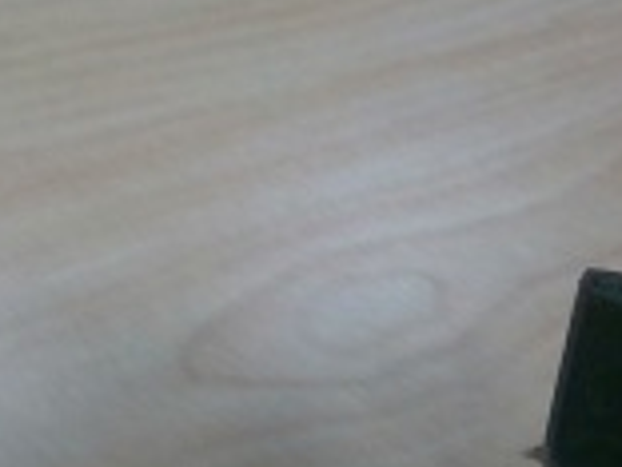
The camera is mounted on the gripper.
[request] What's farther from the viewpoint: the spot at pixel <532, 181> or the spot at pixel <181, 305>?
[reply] the spot at pixel <532, 181>
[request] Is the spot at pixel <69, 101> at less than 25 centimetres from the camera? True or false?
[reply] true
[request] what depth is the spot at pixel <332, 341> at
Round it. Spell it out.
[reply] thirteen centimetres
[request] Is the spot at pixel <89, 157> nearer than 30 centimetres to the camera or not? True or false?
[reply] true
